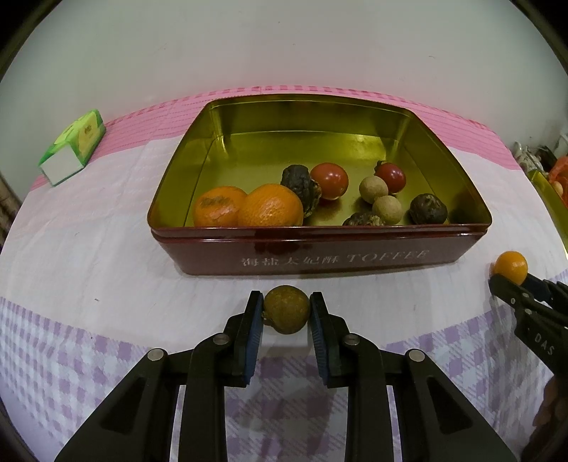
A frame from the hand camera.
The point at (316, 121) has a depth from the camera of 222 millimeters.
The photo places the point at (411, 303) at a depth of 127 millimeters.
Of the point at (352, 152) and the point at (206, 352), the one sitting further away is the point at (352, 152).
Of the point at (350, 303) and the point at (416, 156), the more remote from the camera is the point at (416, 156).
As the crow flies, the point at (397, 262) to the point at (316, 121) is 180 millimeters.
